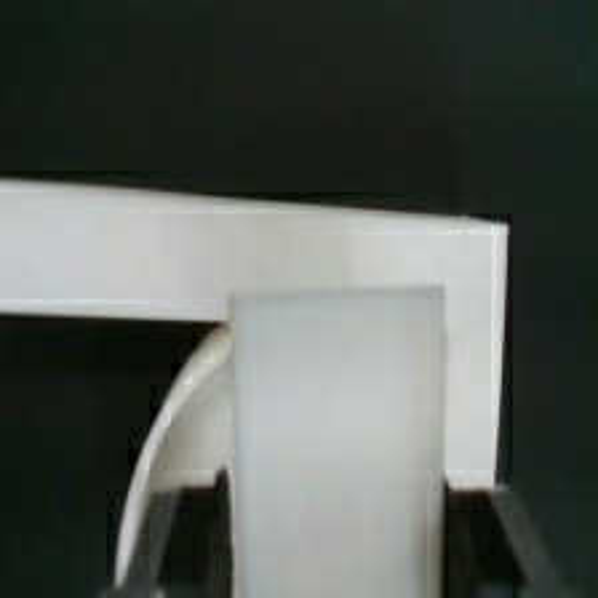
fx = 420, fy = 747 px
**ok so the spot at pixel (x=495, y=150) and the spot at pixel (x=476, y=377), which one is further away from the camera in this shot
Format: JSON**
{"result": "spot at pixel (x=495, y=150)"}

**Find the distance between the spot at pixel (x=102, y=145) and the spot at pixel (x=236, y=278). (Unit: cm) Format: JSON**
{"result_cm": 5.8}

**Is the gap between the camera and the spot at pixel (x=441, y=49) smaller than 10 cm? Format: JSON**
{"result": false}

